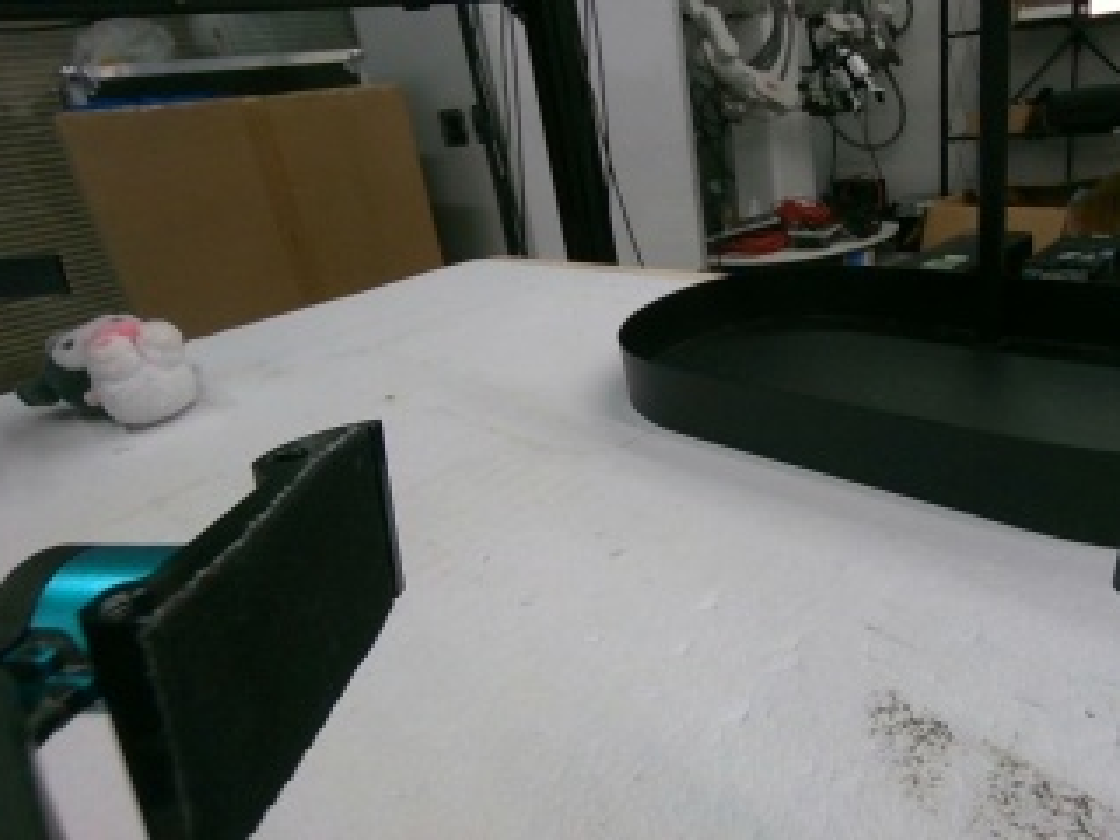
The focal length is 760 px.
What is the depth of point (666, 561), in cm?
23.2
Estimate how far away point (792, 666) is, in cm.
18.9
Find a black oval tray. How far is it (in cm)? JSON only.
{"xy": [827, 369], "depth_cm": 37.0}
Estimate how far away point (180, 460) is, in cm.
37.1
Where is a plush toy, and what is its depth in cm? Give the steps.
Location: (120, 372)
Endpoints: (48, 353), (199, 385)
Size in pixels = √((199 − 48)² + (385 − 353)²) = 154 px
Physical size ≈ 8.6 cm
Distance from the camera = focal length × physical size ÷ size in pixels = 760 × 8.6 ÷ 154 = 42.4 cm
